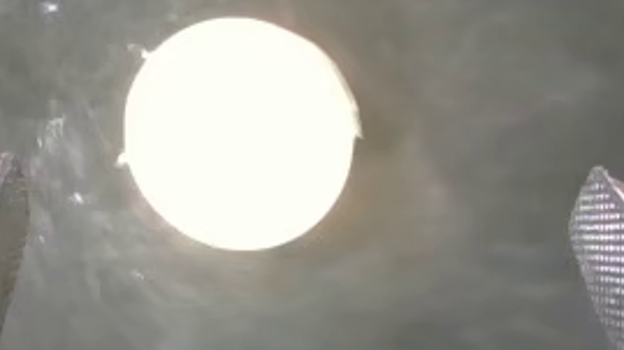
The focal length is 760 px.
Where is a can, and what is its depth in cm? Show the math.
Location: (237, 133)
Endpoints: (129, 87), (347, 180)
Size in the image = √((347 - 129)² + (180 - 87)²) = 237 px
Actual size ≈ 6.9 cm
Depth = focal length · actual size / size in the image = 760 · 6.9 / 237 = 22.1 cm
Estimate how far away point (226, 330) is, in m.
0.275
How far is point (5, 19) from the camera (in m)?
0.266
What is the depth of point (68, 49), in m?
0.262
